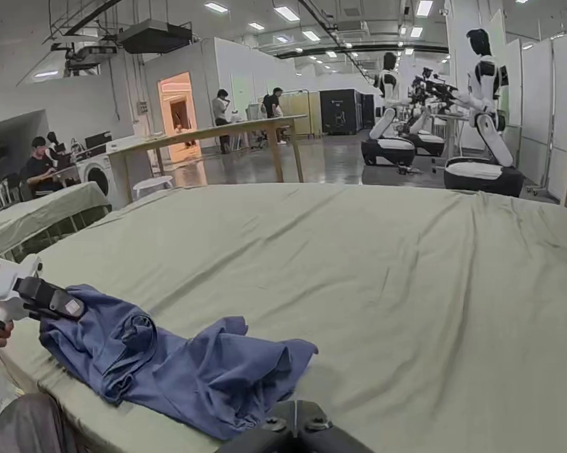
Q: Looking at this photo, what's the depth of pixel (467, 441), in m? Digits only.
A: 0.199
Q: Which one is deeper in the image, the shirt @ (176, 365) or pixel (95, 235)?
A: pixel (95, 235)
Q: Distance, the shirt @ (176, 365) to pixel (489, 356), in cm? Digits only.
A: 40.5
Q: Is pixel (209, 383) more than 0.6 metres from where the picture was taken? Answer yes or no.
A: no
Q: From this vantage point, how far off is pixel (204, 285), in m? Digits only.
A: 0.544
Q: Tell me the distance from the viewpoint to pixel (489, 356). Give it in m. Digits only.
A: 0.297
